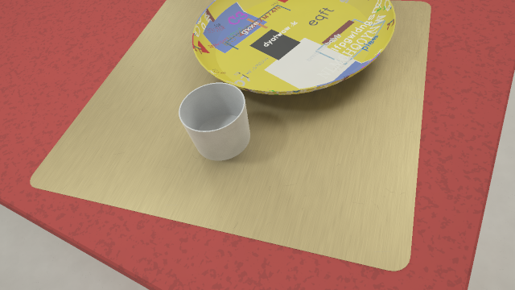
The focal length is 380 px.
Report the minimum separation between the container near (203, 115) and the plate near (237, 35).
13 mm.
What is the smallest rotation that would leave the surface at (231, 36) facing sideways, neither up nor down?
90 degrees.
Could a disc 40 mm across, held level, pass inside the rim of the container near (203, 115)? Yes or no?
Yes.
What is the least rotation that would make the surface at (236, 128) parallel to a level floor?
86 degrees.
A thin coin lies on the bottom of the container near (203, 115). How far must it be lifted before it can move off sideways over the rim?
39 mm.
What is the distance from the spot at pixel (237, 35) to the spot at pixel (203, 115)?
134 mm.
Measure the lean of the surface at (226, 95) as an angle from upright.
4 degrees.
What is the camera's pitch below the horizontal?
50 degrees.
